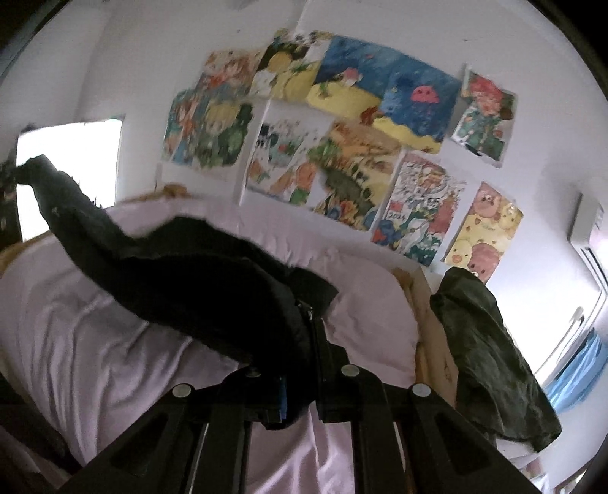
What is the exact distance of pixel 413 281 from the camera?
769mm

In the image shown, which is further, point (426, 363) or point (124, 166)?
point (124, 166)

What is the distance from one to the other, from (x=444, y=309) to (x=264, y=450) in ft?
1.699

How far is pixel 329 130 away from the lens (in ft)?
2.424

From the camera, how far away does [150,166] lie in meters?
0.978

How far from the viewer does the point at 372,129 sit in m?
0.699

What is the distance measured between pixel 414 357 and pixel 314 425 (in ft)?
0.905

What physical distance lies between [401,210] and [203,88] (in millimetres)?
1009

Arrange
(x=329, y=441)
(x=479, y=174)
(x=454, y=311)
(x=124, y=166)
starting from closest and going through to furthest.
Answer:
1. (x=329, y=441)
2. (x=454, y=311)
3. (x=479, y=174)
4. (x=124, y=166)

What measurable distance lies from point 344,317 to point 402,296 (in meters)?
0.203

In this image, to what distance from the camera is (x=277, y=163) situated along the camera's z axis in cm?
82.7

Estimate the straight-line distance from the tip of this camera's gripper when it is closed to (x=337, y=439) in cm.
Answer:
27.6

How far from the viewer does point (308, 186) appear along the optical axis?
834 mm

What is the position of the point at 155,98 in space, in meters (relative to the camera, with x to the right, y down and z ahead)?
(-0.777, -0.868, 0.831)

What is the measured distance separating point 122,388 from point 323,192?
82.1cm

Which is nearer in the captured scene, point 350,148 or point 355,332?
point 355,332

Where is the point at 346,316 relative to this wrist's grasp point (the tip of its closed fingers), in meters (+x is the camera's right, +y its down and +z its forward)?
(0.107, 0.093, 0.390)

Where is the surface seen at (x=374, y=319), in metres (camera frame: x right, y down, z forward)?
(0.171, 0.134, 0.501)

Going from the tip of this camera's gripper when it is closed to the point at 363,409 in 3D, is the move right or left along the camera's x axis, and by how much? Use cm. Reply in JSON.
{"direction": "right", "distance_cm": 1.7}

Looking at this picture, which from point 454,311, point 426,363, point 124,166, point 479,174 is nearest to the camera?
point 426,363

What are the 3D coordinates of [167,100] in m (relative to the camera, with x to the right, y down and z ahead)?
(-0.671, -0.811, 0.822)

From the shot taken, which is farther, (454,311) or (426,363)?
(454,311)

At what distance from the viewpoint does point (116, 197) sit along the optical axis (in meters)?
1.131

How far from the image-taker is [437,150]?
0.652 meters

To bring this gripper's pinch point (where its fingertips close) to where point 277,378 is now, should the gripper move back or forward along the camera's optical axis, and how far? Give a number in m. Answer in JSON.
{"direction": "back", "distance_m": 0.053}

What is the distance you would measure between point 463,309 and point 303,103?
862 mm

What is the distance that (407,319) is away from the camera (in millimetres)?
514
